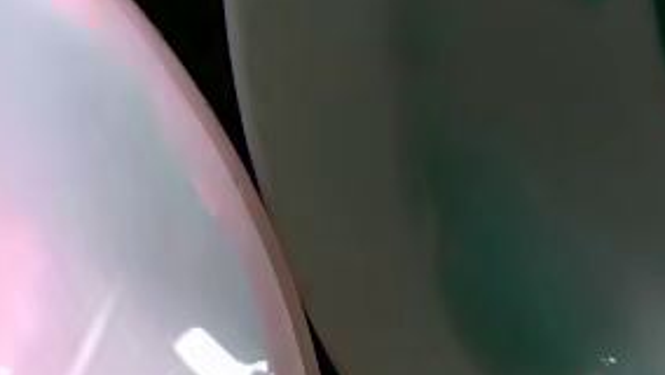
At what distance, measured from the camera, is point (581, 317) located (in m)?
0.098

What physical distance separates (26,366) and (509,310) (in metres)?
0.068

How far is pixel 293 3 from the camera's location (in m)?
0.089

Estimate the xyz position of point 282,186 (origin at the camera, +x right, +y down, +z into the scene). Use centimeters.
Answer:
(-0.6, 0.0, 8.9)

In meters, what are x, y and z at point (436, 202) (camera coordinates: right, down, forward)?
(0.013, 0.002, 0.093)

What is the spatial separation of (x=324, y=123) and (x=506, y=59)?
0.023 metres

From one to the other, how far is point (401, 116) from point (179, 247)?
32 mm

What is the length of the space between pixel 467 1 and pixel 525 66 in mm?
10

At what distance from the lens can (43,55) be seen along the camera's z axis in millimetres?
95

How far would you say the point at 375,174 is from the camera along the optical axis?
0.091m

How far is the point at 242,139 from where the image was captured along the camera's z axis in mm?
94

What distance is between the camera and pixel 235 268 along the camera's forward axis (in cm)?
9.4

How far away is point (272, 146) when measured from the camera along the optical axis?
0.088 meters

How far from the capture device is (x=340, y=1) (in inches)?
3.53

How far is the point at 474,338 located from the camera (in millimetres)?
95

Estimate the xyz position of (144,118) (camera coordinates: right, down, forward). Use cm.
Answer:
(-2.3, -0.8, 9.3)

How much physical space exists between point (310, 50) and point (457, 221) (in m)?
0.027

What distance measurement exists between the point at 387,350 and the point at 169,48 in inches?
1.78
